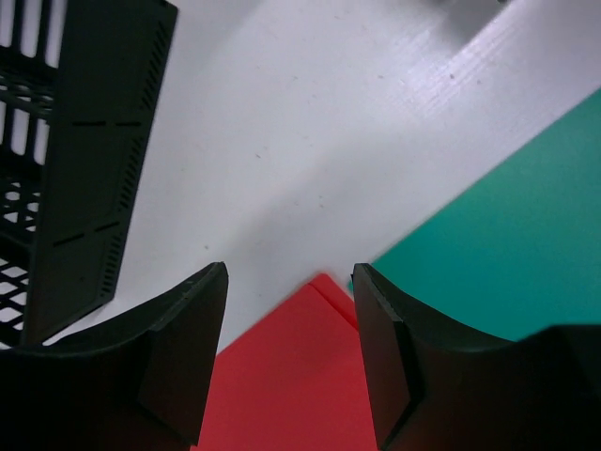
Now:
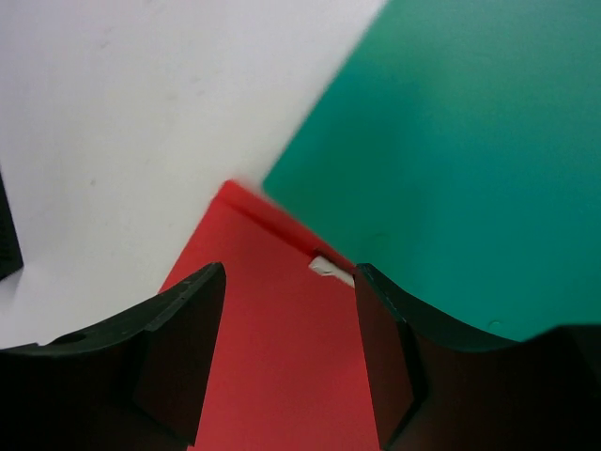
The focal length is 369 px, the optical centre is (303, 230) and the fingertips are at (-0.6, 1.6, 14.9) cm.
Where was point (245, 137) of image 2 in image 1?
[346, 244]
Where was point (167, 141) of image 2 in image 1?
[281, 232]
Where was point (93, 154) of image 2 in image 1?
[215, 226]
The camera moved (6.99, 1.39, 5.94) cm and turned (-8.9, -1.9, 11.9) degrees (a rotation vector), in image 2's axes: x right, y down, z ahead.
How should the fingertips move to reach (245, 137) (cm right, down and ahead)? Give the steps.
Match in image 1: (346, 244)
Lens distortion: small
Corrected for the turn = (346, 244) rotated by (8.9, 1.9, -11.9) degrees = (355, 176)
Parallax in x = 355 - 245 = 110 px
Pixels from centre = 355 - 303 = 52 px
Depth = (focal length * move right - pixels from centre * move ahead) / parallax = (369 * 6.99 - 52 * 5.94) / 110 = (2579.31 - 308.88) / 110 = 2270.43 / 110 = 20.6 cm
Right of the camera = (x - centre x) * depth / focal length = (245 - 303) * 20.6 / 369 = -3.2 cm
Down from the camera = (y - centre y) * depth / focal length = (137 - 230) * 20.6 / 369 = -5.2 cm
From the fingertips = (right, down, depth) - fingertips = (-3.2, -5.2, 20.6) - (-0.6, 1.6, 14.9) = (-2.6, -6.8, 5.7) cm
Between the fingers? no
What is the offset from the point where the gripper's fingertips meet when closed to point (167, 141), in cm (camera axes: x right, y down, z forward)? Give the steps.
Match in image 1: (281, 232)
Lens distortion: small
Corrected for the turn = (281, 232) rotated by (8.9, 1.9, -11.9) degrees = (288, 178)
Parallax in x = 288 - 167 = 121 px
Pixels from centre = 288 - 303 = -15 px
Depth = (focal length * move right - pixels from centre * move ahead) / parallax = (369 * 6.99 - (-15) * 5.94) / 121 = (2579.31 - (-89.1)) / 121 = 2668.41 / 121 = 22.1 cm
Right of the camera = (x - centre x) * depth / focal length = (167 - 303) * 22.1 / 369 = -8.1 cm
Down from the camera = (y - centre y) * depth / focal length = (141 - 230) * 22.1 / 369 = -5.3 cm
From the fingertips = (right, down, depth) - fingertips = (-8.1, -5.3, 22.1) - (-0.6, 1.6, 14.9) = (-7.5, -6.9, 7.2) cm
Between the fingers? no
